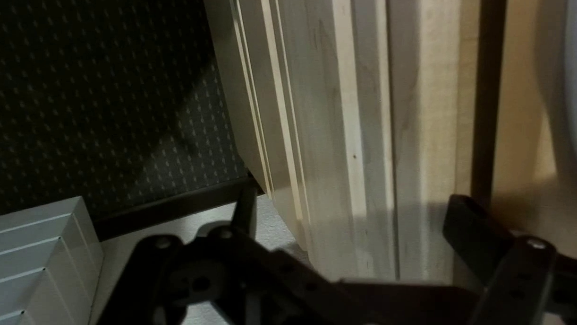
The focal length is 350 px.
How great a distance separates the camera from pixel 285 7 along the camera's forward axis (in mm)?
257

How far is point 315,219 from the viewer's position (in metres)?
0.332

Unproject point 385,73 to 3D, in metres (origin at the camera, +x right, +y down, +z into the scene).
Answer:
(0.043, -0.040, 0.156)

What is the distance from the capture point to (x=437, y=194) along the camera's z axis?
0.502 feet

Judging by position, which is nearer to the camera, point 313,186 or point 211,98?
point 313,186

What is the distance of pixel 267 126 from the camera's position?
416mm

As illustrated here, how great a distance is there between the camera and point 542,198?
127 mm

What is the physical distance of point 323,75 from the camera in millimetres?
222

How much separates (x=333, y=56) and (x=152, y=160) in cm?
69.6

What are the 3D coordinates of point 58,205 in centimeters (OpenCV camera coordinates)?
(-39.8, 7.4, 60.3)

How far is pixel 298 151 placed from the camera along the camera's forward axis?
0.324 meters

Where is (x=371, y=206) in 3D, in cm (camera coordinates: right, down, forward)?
(4.9, 2.6, 20.4)

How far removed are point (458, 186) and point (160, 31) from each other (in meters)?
0.724

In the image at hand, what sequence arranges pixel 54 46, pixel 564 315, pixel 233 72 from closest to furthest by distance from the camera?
pixel 564 315 < pixel 233 72 < pixel 54 46

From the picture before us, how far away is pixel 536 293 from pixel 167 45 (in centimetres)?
77.8

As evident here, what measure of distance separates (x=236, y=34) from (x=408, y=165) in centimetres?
35.1

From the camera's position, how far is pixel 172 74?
759mm

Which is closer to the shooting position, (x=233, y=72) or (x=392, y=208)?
(x=392, y=208)

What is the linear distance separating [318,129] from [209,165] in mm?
631

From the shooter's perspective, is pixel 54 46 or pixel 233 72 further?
pixel 54 46

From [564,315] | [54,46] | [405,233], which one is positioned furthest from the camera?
[54,46]

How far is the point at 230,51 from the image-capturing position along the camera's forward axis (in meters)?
0.523

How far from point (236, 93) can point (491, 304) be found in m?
0.530
